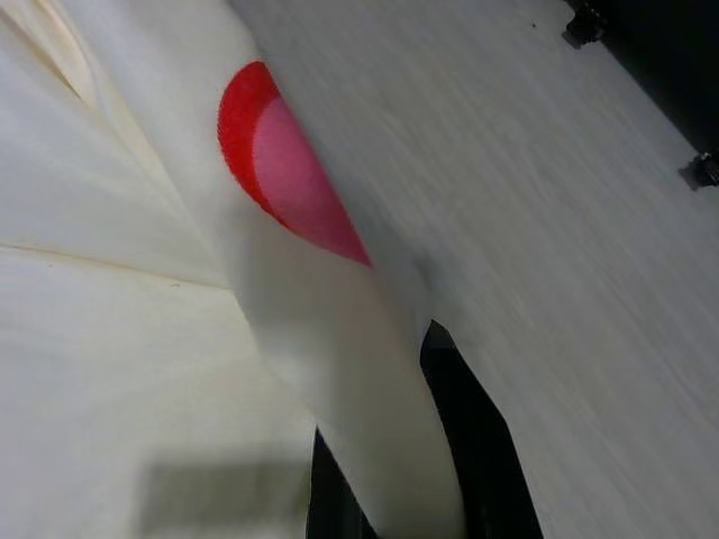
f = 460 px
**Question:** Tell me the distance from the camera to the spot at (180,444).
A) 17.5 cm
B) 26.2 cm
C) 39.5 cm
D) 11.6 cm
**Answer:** D) 11.6 cm

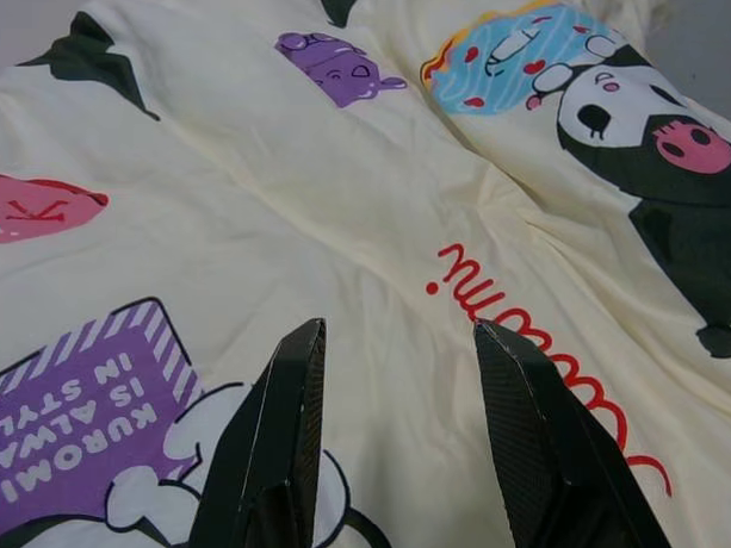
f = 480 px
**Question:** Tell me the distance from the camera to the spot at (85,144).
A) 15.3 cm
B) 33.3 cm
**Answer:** B) 33.3 cm

